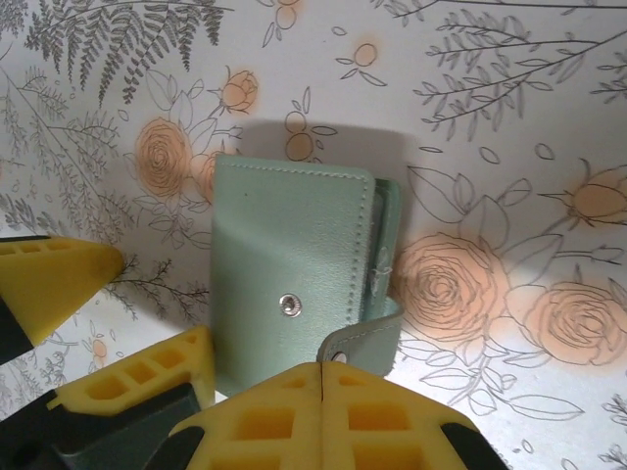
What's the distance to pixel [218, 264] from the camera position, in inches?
About 6.2in from the camera.

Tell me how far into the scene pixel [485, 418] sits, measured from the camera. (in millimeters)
Roughly 133mm.

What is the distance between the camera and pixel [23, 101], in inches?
9.6in from the camera.

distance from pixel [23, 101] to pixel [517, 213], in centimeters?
About 29.2cm.

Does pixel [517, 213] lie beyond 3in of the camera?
Yep

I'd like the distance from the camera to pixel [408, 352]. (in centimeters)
14.3cm.

